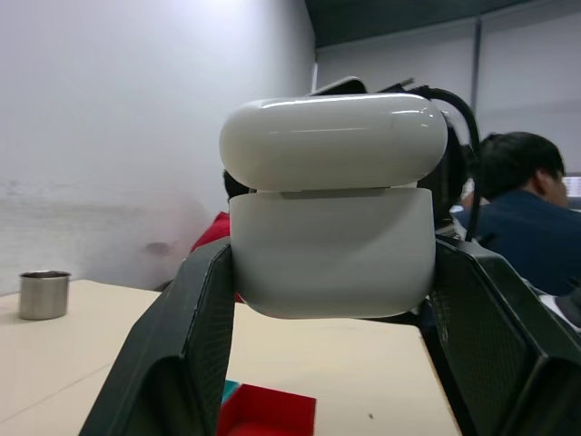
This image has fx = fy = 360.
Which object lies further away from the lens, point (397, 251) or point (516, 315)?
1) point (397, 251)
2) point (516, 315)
1) point (397, 251)
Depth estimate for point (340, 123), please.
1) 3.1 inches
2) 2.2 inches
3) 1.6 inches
1) 3.1 inches
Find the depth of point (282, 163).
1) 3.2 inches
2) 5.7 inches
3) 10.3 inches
1) 3.2 inches
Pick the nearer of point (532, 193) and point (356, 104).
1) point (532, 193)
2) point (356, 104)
2) point (356, 104)
